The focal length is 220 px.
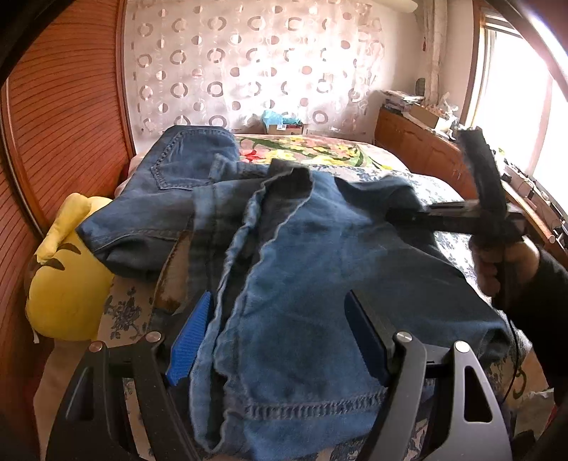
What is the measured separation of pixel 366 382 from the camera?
0.11m

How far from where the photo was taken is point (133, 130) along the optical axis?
1.49 meters

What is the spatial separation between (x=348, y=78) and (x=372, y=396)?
2069mm

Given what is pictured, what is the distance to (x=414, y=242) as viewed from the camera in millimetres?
180

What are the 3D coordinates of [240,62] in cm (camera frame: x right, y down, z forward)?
(-29.3, -137.9, 129.2)

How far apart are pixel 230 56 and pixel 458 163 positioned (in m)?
1.82

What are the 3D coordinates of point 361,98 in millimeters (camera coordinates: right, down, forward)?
(757, -1262, 1588)

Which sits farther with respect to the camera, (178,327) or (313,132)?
(313,132)

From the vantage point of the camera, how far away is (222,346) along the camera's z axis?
0.381 ft

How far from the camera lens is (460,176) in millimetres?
1018

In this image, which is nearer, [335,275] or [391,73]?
[335,275]

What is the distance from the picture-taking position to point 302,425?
0.09m

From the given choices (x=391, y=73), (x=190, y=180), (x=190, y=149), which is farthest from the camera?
(x=391, y=73)

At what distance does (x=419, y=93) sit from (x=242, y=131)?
176.4cm

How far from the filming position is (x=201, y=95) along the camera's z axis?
4.692ft

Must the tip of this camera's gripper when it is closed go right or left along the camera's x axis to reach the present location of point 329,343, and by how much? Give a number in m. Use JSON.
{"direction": "right", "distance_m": 0.033}

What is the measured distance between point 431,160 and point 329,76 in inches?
41.84

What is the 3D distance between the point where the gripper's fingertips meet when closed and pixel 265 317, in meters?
0.02

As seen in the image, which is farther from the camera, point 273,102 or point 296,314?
point 273,102

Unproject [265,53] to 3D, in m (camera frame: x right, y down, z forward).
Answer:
(-0.102, -1.454, 1.265)

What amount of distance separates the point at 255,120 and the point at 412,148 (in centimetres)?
133.2

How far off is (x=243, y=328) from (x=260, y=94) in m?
1.87

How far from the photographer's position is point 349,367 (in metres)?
0.12

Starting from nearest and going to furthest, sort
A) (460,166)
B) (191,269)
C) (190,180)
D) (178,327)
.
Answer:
(178,327), (191,269), (190,180), (460,166)

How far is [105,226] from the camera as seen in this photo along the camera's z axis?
5.56 inches

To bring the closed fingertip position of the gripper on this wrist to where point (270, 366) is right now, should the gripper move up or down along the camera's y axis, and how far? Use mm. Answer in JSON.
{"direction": "down", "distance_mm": 42}

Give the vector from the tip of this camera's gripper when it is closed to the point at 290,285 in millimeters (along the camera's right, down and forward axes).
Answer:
(9, -2, 19)
